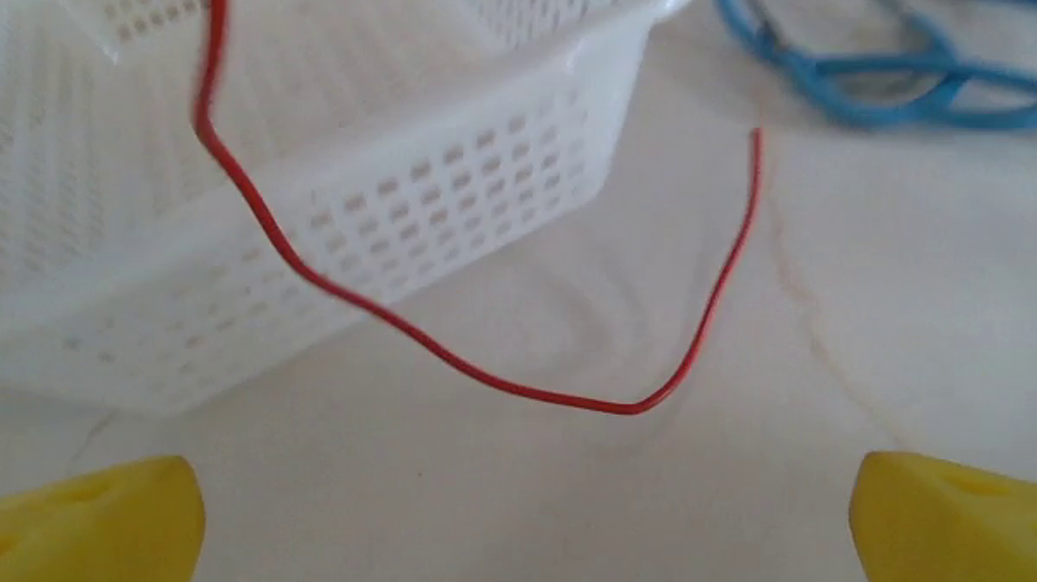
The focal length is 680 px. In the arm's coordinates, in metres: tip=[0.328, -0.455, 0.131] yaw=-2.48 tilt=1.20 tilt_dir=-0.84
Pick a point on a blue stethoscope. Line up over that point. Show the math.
Blue stethoscope: at (932, 61)
Spot straight below the gripper: below the picture
Offset right in the picture ≈ 0.150 m
Offset up in the picture ≈ 0.196 m
Picture right, in the arm's axes = (cos(yaw), sin(yaw)) = (cos(-2.48), sin(-2.48)) = (-0.789, -0.614)
Picture up, in the arm's axes = (-sin(yaw), cos(yaw)) = (0.614, -0.789)
Move = offset right * picture right + offset up * picture up = 0.150 * (-0.789, -0.614) + 0.196 * (0.614, -0.789) = (0.002, -0.247) m
Goal = tip + move = (0.328, -0.455) + (0.002, -0.247) = (0.330, -0.702) m
Distance to move = sqrt(0.002^2 + (-0.247)^2) = 0.247 m
Lined up to begin with (within 0.02 m)? 0.247 >= 0.02, so no
